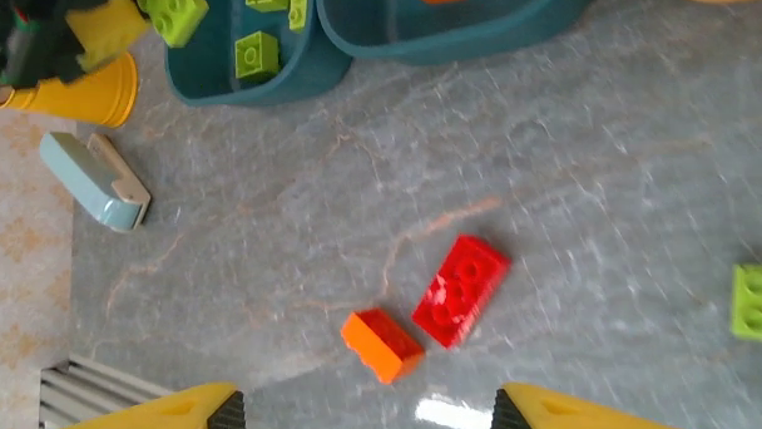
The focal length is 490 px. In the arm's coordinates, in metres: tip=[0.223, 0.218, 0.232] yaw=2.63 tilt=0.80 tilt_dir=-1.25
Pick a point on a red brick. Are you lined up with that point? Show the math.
Red brick: at (460, 287)
Going straight down, the gripper lands at: (608, 302)
Gap right in the picture ≈ -0.079 m
Gap up in the picture ≈ 0.005 m
Picture right, in the arm's axes = (cos(yaw), sin(yaw)) = (cos(2.63), sin(2.63)) = (-0.872, 0.490)
Picture up, in the arm's axes = (-sin(yaw), cos(yaw)) = (-0.490, -0.872)
Move = gap right × picture right + gap up × picture up = -0.079 × (-0.872, 0.490) + 0.005 × (-0.490, -0.872) = (0.066, -0.043) m
Target = tip + move = (0.223, 0.218) + (0.066, -0.043) = (0.289, 0.175) m
Distance to move = √(0.066² + (-0.043)²) = 0.079 m
Lined up (within 0.02 m)? 0.079 ≥ 0.02, so no
